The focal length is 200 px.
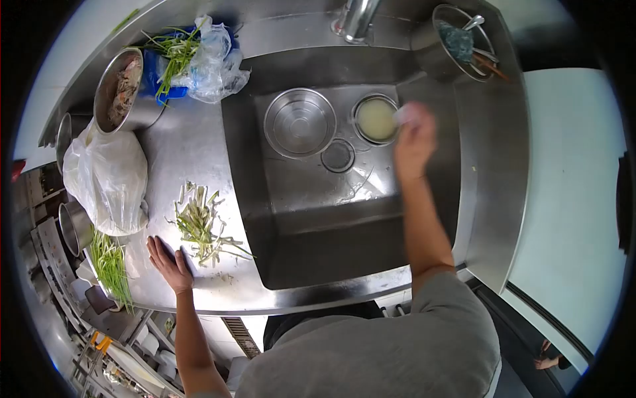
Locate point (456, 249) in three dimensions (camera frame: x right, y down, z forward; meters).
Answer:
(0.381, 0.128, 0.469)

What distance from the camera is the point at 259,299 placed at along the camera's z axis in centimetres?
44.8

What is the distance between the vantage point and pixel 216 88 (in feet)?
0.968

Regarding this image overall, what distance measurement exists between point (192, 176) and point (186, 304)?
30.3 cm

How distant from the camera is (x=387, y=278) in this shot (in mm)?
468

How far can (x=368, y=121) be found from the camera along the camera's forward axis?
0.570 m

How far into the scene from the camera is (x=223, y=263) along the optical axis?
1.358 ft

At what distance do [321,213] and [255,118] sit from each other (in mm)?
396

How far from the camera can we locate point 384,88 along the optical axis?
0.603m

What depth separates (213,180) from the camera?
360 millimetres

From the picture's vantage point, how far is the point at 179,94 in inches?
11.14

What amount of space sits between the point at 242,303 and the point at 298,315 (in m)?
0.154

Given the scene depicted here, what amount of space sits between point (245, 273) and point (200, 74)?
0.418 m

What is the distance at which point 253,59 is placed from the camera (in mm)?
468

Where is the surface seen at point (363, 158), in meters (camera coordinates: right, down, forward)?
(0.147, -0.157, 0.680)

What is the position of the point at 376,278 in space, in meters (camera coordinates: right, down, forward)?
(0.136, 0.182, 0.464)
